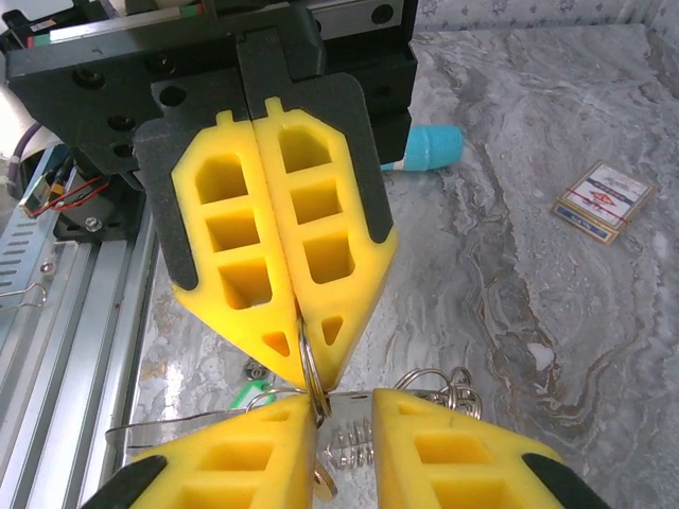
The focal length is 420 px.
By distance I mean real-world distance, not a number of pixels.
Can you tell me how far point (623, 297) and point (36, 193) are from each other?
522mm

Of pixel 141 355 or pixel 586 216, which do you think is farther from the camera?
pixel 586 216

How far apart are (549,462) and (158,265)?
343mm

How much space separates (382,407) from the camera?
8.1 cm

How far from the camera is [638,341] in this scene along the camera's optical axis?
1.028 ft

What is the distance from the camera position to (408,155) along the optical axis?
39.9 centimetres

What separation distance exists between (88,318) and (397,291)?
0.243m

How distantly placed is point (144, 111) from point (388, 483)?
10.2 centimetres

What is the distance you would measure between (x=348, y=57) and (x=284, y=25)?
0.032 metres

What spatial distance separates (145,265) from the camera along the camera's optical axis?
35.2 centimetres

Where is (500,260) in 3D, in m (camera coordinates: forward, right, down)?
(0.359, 0.138, 0.005)

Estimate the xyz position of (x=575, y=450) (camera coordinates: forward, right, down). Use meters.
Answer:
(0.265, 0.152, 0.126)

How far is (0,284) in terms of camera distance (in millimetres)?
333

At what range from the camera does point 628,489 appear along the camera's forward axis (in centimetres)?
25.2

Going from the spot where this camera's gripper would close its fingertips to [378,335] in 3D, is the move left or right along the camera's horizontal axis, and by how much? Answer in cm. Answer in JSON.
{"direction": "right", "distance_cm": 2.7}

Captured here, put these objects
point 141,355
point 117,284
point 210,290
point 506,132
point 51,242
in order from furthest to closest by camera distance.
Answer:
point 506,132
point 51,242
point 117,284
point 141,355
point 210,290

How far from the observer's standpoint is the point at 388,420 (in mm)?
75

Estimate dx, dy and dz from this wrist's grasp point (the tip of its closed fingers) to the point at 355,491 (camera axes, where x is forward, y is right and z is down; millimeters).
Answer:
(155, 8, 107)

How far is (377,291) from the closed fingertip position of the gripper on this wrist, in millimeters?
28

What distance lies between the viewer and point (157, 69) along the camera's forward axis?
0.321 ft

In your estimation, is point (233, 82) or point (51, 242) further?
point (51, 242)

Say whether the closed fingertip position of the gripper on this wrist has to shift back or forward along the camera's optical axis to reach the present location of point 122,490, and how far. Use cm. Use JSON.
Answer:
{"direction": "back", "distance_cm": 3.6}

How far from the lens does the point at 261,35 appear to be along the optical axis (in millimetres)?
95

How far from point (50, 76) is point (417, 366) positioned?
267 mm

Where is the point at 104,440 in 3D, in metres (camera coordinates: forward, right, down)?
(0.264, -0.152, 0.120)

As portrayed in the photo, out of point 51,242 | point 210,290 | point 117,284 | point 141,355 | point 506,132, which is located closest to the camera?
point 210,290

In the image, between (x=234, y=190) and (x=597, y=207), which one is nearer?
(x=234, y=190)
